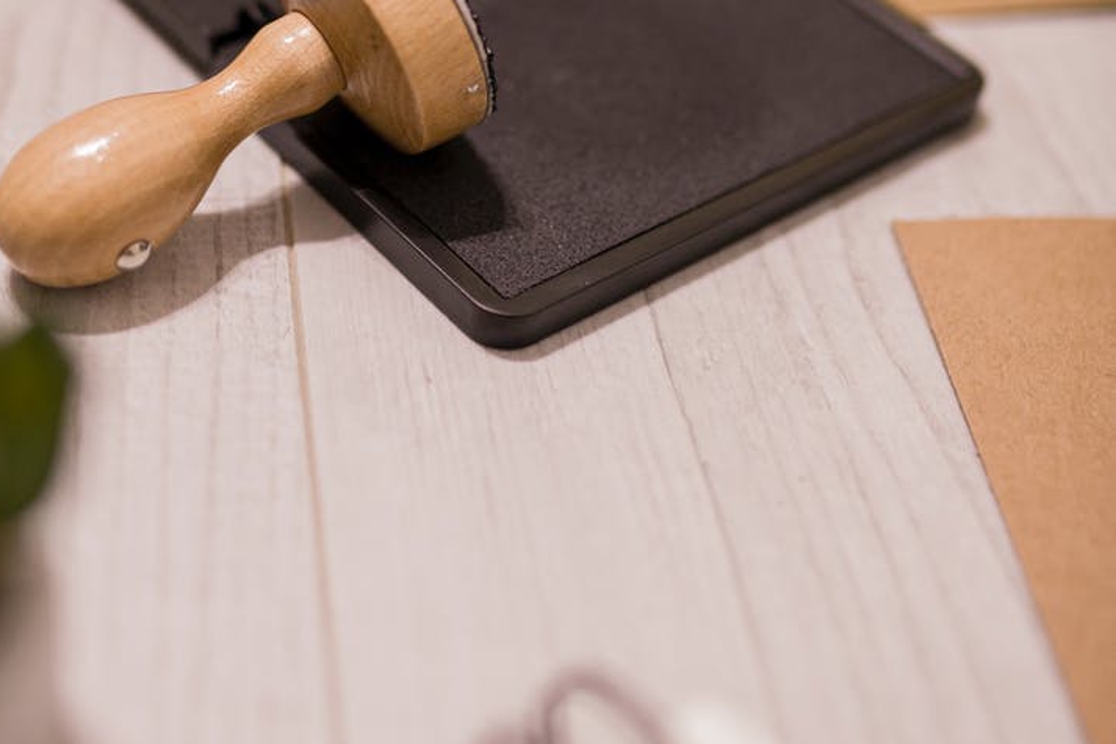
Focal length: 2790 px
<question>farther from camera: the spot at pixel x=597, y=719 or the spot at pixel x=2, y=115?</question>
<answer>The spot at pixel x=2, y=115.</answer>
<question>How far away does the wooden rubber stamp sit from the point where this was shot (cm)?</question>
<answer>45.1 cm.</answer>
<question>What is the direct line distance between the wooden stamp handle at x=151, y=158 and the spot at pixel x=597, y=719 (cm)?</question>
<answer>11.3 cm.</answer>
<question>Estimate the distance from the camera to the spot at pixel x=479, y=309. I need it in cm.</question>
<answer>44.5 cm.</answer>
<question>depth from camera for the wooden stamp handle
I need it in cm.</question>
<answer>43.9 cm.</answer>
<question>From this vantage point, how far off is the spot at pixel x=885, y=517 (cm)?</question>
<answer>43.3 cm.</answer>
